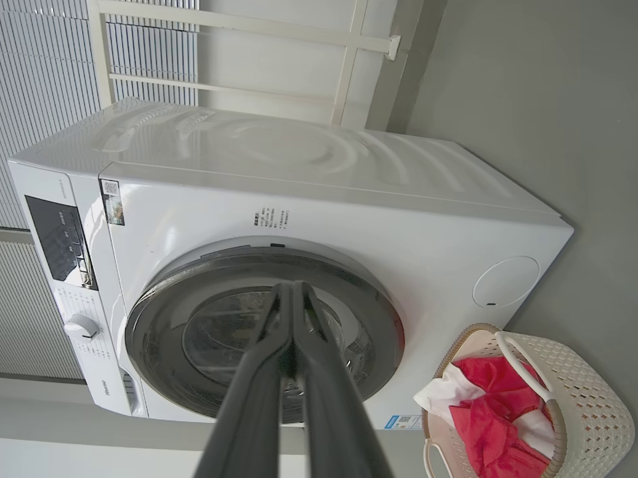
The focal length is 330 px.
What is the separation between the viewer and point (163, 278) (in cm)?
45.6

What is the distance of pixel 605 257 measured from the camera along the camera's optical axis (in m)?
0.514

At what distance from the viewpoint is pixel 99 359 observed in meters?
0.566

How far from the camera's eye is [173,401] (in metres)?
0.582

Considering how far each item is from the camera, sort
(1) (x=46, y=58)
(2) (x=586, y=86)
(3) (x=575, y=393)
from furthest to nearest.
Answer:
1. (1) (x=46, y=58)
2. (2) (x=586, y=86)
3. (3) (x=575, y=393)

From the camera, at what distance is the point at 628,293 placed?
474 mm

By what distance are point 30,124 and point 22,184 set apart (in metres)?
0.965

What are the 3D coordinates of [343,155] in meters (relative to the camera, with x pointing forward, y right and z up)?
(0.635, 0.043, 0.156)

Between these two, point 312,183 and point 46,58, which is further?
point 46,58

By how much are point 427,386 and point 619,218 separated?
0.405 m

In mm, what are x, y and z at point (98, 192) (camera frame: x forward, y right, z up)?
(417, -301, 65)

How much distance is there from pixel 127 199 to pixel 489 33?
0.901m

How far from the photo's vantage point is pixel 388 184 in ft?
1.818

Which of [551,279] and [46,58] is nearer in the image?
[551,279]

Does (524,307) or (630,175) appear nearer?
(630,175)

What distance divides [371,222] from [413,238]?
7.0 centimetres

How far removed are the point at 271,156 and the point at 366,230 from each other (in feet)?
0.711

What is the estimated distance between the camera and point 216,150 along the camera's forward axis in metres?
0.556

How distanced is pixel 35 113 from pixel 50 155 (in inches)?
36.36

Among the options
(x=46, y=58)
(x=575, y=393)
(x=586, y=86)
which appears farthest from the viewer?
(x=46, y=58)

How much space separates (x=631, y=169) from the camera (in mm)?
495

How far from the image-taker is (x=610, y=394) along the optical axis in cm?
45.1

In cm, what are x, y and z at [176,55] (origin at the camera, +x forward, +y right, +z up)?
(104.7, -46.2, 59.5)
